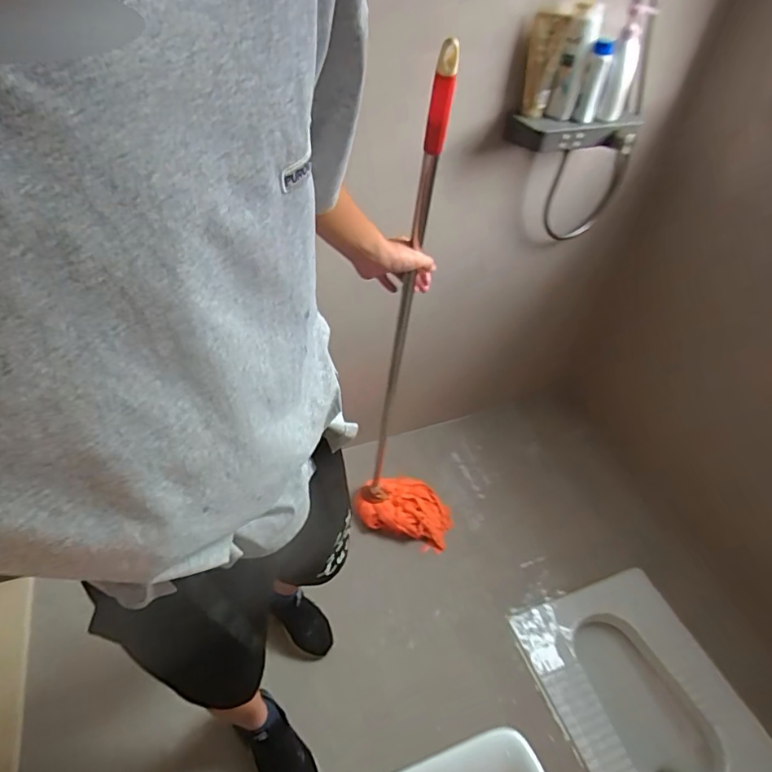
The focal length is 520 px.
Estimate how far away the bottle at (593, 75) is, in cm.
111.9
